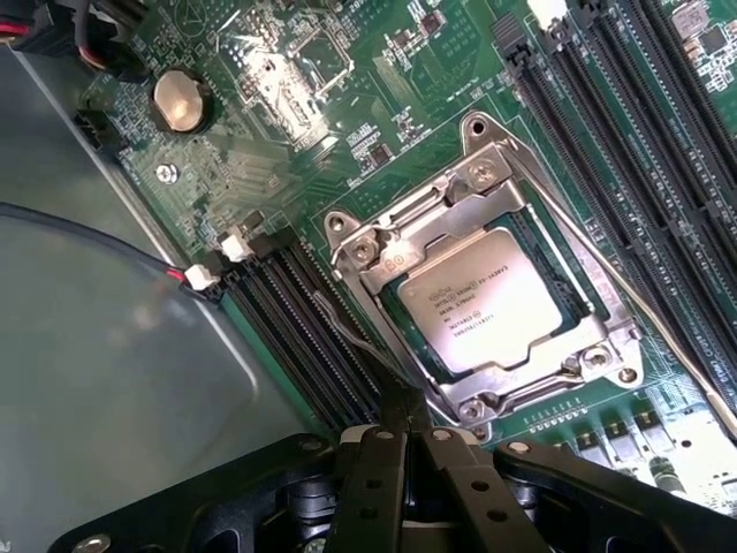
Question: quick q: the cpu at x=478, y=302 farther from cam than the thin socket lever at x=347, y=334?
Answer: Nope.

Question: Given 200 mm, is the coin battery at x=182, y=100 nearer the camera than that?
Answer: Yep.

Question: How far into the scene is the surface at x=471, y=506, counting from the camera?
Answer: Approximately 7.9 cm.

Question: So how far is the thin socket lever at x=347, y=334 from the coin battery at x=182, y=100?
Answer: Around 10.2 cm.

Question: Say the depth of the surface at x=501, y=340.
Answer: That's 15.0 cm.

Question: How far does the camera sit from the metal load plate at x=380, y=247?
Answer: Its depth is about 15.4 cm.

